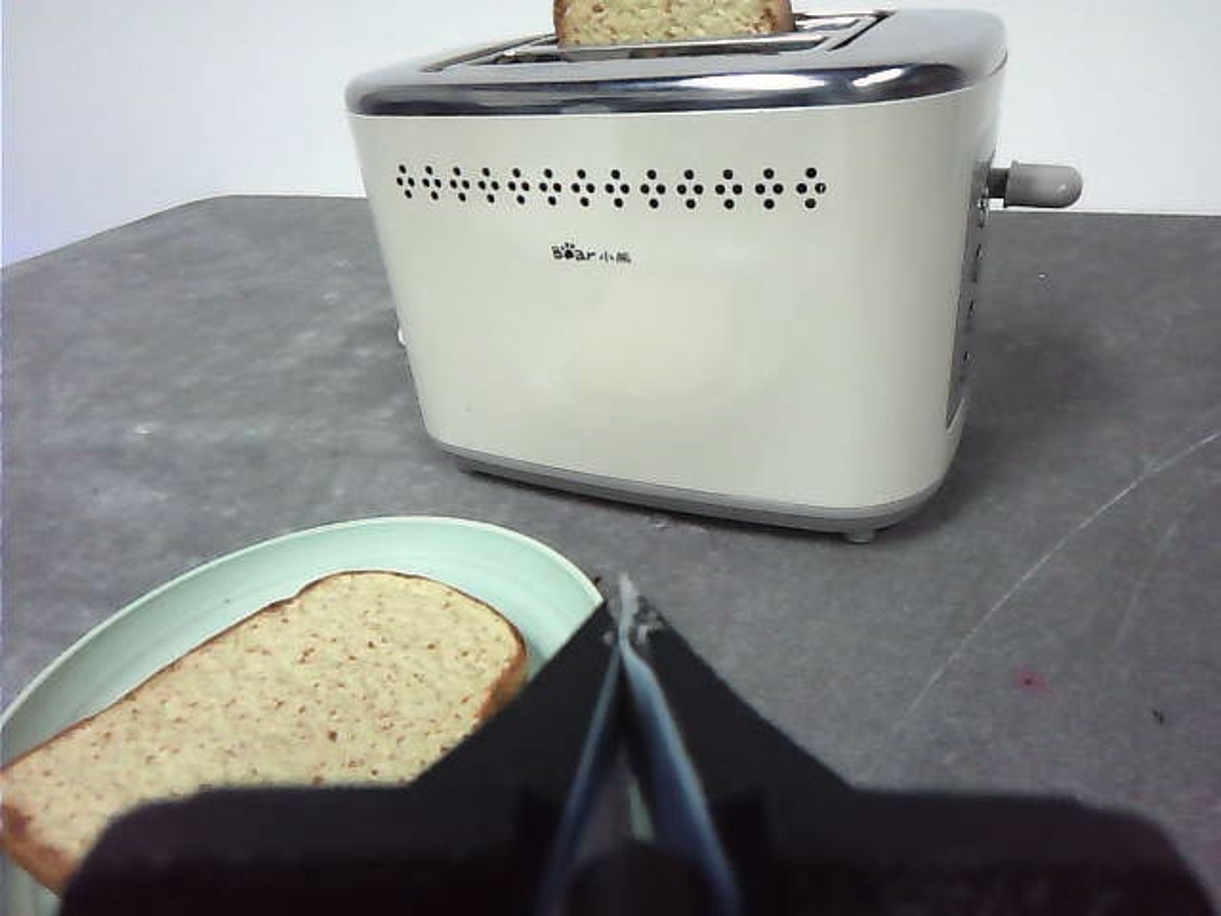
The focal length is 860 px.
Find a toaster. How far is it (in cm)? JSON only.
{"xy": [687, 344], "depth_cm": 31.6}
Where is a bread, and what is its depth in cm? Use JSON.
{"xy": [268, 695], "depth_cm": 27.2}
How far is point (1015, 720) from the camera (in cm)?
26.7
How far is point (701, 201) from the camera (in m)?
0.285
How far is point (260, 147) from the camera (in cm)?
89.8
